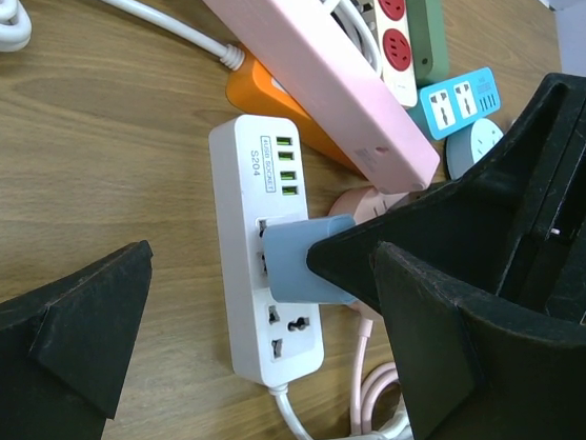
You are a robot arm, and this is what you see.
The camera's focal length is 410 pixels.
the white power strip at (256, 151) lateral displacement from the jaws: Left by 0.7 centimetres
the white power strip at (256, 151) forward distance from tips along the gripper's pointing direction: 9.5 centimetres
